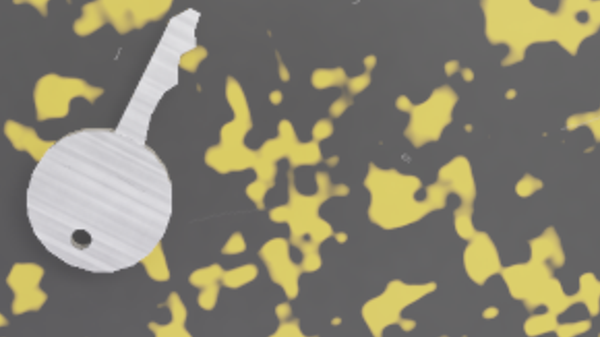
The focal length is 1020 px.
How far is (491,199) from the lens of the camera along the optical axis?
19.4 cm

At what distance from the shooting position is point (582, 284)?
0.654 feet

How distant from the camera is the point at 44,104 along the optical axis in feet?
0.59

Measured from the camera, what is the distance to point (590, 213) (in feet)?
0.65

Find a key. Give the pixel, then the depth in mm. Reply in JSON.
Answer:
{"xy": [110, 174], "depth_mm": 182}

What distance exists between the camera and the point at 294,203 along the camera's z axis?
190 millimetres

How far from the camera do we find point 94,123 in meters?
0.18

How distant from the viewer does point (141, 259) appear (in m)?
0.19
